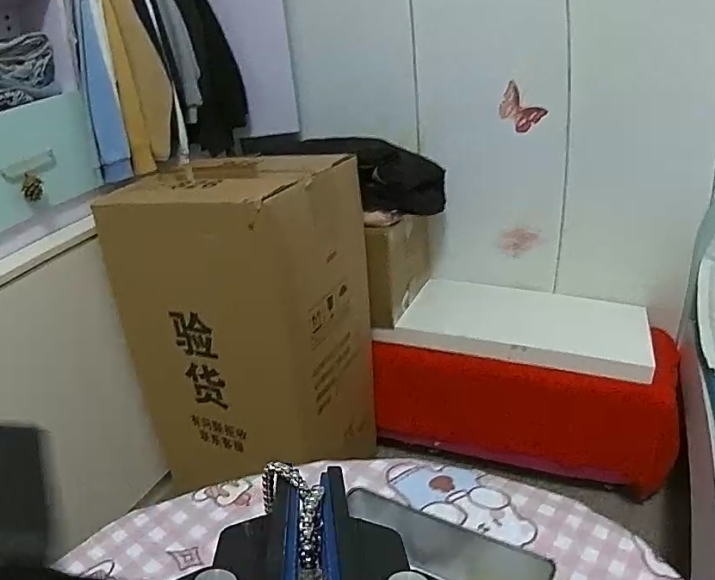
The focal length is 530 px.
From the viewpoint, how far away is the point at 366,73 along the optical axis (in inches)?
52.87

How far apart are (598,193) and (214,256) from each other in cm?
94.3

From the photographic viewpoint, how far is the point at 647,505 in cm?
111.5

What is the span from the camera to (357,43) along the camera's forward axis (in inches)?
51.65

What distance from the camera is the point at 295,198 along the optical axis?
0.855 m

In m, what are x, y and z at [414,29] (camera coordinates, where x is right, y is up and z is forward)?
(0.157, 0.666, 1.242)

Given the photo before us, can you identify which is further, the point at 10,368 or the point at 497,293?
the point at 497,293

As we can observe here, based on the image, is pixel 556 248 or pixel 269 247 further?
pixel 556 248

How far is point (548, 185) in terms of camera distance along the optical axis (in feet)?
4.216

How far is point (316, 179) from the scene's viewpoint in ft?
3.006

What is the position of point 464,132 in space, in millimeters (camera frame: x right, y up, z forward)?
(279, 408, 1315)

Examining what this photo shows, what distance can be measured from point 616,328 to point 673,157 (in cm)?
44.8

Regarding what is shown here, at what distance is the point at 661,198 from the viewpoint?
1166mm

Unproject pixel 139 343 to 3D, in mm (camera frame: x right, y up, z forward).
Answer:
(-465, -110, 1073)

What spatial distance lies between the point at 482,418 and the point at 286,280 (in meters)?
0.632

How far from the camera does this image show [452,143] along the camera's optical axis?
4.403ft

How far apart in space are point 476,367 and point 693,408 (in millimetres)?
523

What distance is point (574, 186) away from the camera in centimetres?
125.6

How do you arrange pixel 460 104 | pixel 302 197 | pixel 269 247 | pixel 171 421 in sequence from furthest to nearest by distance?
pixel 460 104, pixel 171 421, pixel 302 197, pixel 269 247

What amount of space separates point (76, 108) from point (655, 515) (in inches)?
64.97

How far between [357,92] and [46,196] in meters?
0.830

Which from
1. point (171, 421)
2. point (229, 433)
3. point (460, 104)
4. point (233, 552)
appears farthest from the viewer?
point (460, 104)

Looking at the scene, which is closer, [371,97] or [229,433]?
[229,433]
